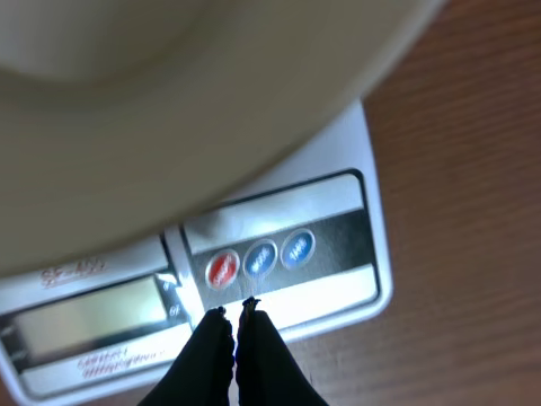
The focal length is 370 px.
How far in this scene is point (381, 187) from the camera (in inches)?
6.18

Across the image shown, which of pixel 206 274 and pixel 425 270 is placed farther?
pixel 425 270

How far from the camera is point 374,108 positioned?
153 millimetres

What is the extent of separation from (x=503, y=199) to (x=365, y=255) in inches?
2.89

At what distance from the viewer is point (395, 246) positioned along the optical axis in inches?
6.34

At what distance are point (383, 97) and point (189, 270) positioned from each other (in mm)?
103

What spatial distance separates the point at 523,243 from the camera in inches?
6.72

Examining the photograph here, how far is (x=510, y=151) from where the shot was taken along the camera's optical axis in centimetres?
16.5

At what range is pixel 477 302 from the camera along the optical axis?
17.1 cm

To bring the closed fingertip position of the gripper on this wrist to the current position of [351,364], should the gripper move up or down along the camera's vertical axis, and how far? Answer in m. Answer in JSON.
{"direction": "down", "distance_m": 0.037}

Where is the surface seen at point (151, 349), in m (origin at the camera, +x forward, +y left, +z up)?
(0.133, 0.045, -0.055)

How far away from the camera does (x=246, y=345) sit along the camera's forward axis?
3.06 inches

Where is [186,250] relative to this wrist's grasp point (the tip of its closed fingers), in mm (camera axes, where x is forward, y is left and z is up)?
(32, 20, 17)

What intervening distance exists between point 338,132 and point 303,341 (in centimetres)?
8.9

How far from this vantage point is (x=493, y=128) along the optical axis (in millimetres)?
162

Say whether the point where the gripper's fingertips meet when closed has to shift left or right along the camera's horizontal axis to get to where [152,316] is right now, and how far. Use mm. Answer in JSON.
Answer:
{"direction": "left", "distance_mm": 34}

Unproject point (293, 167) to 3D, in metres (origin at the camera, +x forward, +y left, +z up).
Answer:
(0.127, -0.008, 0.012)

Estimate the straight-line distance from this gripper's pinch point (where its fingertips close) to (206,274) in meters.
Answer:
0.039

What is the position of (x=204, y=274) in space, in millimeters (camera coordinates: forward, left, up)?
(130, 24, -26)

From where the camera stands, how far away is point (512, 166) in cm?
16.6

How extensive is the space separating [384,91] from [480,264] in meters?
0.087

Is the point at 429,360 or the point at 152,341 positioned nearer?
the point at 152,341

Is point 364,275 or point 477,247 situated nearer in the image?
point 364,275

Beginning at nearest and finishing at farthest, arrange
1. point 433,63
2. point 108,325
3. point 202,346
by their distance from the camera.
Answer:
point 202,346 < point 108,325 < point 433,63

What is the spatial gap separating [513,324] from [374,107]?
11.8cm

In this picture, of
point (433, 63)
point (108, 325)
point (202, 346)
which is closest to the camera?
point (202, 346)
